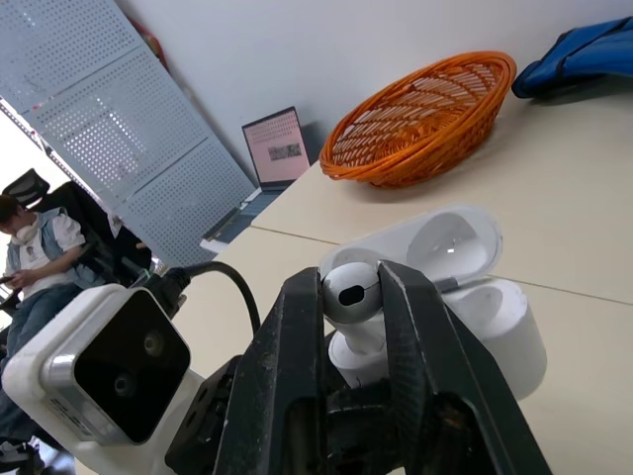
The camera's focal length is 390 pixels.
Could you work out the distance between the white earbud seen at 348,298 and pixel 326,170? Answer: 48.4 cm
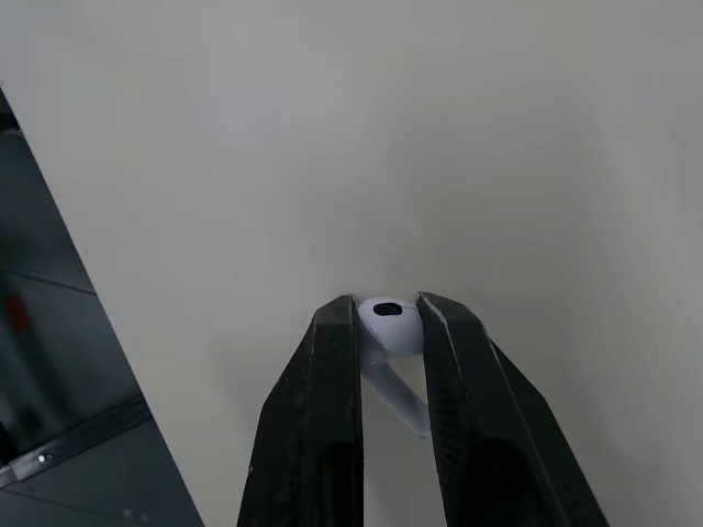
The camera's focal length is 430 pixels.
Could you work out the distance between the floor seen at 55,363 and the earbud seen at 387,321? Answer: 84.2 cm
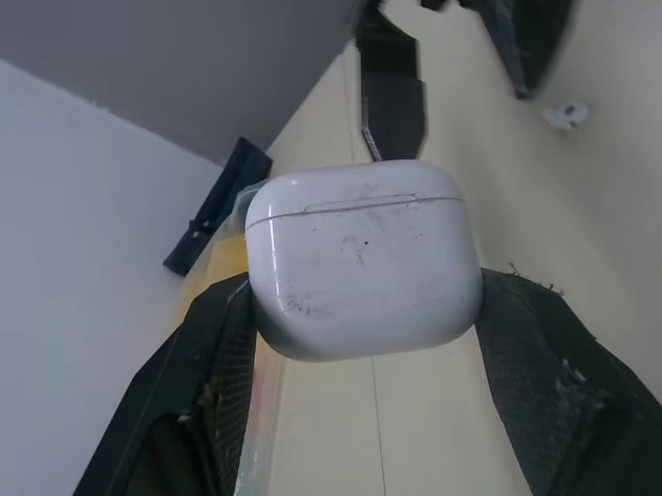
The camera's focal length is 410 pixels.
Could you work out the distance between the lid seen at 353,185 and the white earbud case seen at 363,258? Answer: 1.8 cm
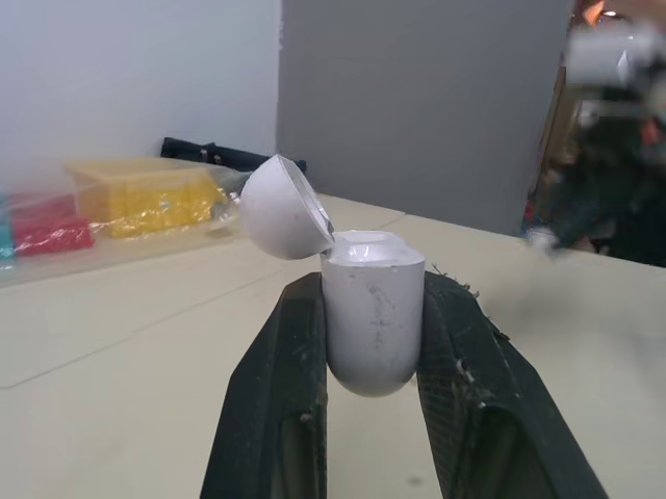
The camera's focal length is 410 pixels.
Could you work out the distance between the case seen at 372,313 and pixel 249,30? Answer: 90.7 cm
